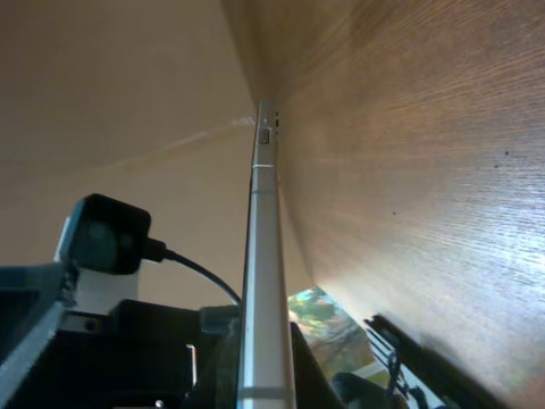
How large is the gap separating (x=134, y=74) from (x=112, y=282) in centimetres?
65.2

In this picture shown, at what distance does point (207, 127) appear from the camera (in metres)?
0.791

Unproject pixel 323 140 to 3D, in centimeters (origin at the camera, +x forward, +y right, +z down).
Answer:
(46.5, 6.3, -8.1)

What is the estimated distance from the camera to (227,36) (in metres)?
0.779

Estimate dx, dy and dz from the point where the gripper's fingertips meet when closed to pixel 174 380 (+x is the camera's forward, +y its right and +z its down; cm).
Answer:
(11.8, -5.6, 6.7)

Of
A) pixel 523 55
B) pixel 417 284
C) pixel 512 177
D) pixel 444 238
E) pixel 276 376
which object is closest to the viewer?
pixel 276 376

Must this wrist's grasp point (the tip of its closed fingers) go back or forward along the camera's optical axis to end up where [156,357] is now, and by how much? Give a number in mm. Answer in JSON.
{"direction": "forward", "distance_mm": 115}

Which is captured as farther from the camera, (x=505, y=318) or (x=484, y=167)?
(x=505, y=318)

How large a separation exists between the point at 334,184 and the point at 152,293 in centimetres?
54.5

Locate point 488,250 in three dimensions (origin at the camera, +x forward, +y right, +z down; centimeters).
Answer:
(24.1, 14.2, 3.0)

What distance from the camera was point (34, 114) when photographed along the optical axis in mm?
738

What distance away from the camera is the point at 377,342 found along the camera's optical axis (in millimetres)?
478

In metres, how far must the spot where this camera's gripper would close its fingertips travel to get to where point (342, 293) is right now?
0.573

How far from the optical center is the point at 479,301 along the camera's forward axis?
271 mm

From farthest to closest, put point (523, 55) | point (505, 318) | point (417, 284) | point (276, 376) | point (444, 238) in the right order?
point (417, 284) → point (444, 238) → point (505, 318) → point (523, 55) → point (276, 376)

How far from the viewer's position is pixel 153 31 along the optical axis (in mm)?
757

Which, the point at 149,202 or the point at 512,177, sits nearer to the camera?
the point at 512,177

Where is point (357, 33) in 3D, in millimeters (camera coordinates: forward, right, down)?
(300, 69, -140)

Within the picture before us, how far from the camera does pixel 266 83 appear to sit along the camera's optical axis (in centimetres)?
62.7

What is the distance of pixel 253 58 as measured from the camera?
2.113 ft

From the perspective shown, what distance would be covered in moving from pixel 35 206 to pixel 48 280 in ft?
2.429

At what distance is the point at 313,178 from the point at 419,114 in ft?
1.004

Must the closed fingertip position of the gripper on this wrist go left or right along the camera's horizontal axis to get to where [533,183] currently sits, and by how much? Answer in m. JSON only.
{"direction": "right", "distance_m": 0.136}

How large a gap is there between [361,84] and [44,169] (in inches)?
27.40

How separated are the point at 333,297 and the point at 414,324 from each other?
32.7 centimetres

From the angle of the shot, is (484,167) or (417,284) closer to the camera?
(484,167)

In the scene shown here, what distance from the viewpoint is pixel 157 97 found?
30.30 inches
